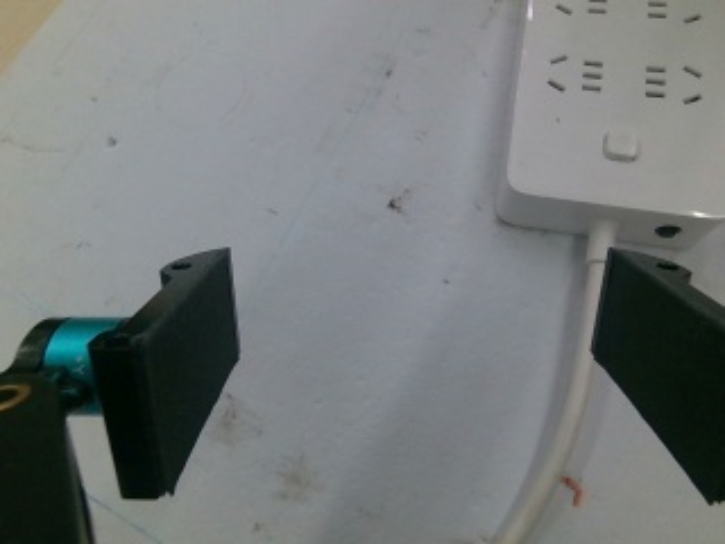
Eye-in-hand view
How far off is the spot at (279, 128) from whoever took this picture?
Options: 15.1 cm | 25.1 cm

25.1 cm

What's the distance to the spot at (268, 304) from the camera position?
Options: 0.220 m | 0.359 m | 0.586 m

0.220 m

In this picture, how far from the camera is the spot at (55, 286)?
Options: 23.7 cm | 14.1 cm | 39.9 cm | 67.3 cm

23.7 cm

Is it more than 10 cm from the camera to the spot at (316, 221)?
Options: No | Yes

Yes

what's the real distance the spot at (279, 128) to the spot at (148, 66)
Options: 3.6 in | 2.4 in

3.6 in

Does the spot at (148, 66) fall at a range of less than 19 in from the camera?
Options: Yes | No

Yes

